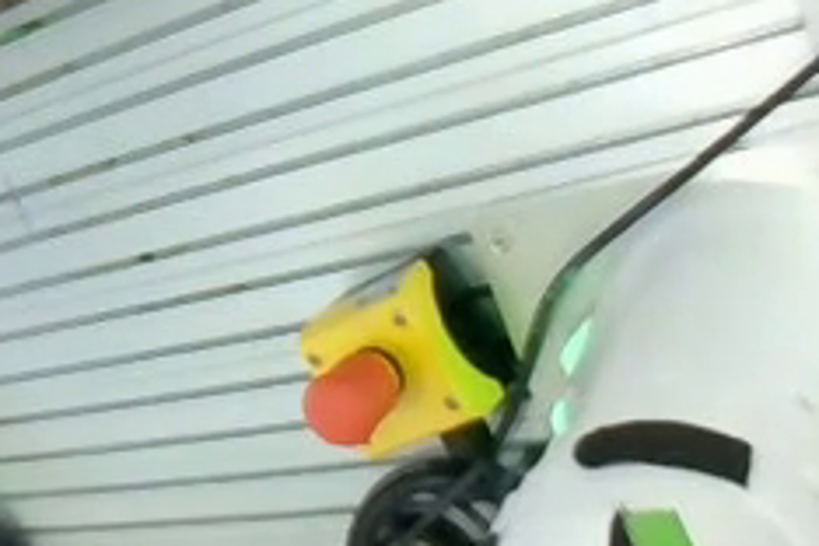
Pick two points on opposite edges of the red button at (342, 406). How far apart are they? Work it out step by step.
True span ≈ 4.8 cm
Endpoints: (320, 436), (381, 355)
Apparent span = √((381 − 320)² + (436 − 355)²) = 101 px
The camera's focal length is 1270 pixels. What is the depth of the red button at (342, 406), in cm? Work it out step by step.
Distance from the camera = focal length × true span ÷ apparent span = 1270 × 4.8 ÷ 101 = 60.4 cm
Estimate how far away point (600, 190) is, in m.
0.579
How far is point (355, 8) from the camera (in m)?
0.610
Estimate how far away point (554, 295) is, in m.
0.574
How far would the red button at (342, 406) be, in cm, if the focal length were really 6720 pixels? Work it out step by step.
Distance from the camera = focal length × true span ÷ apparent span = 6720 × 4.8 ÷ 101 = 319.4 cm
